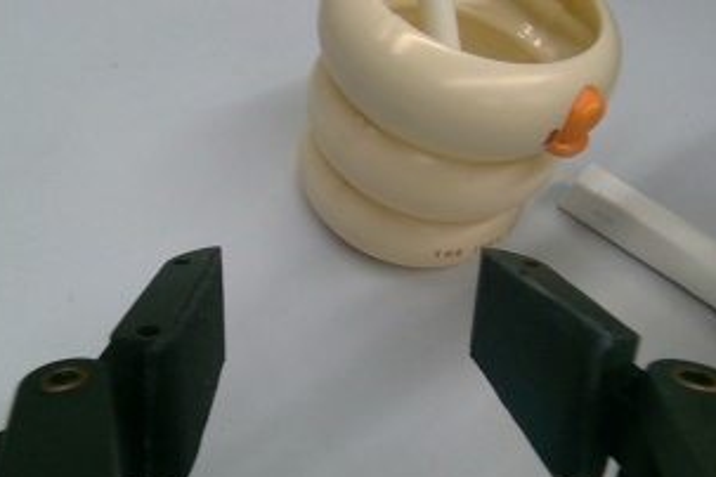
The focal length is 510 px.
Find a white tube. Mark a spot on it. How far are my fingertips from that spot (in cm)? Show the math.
Where the fingertips would meet: pixel (362, 292), depth ≈ 11.2 cm
White tube: pixel (646, 230), depth ≈ 23.2 cm
Forward = object depth - fingertip depth = 23.2 - 11.2 = 12.0 cm
Right of the fingertips ≈ 14.0 cm
Down from the fingertips ≈ -2.6 cm
Straight-line distance = √(forward² + right² + down²) = √(12.0² + 14.0² + (-2.6)²) = 18.6 cm
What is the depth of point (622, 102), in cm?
31.0
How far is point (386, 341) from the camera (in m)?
0.206
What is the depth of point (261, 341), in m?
0.199
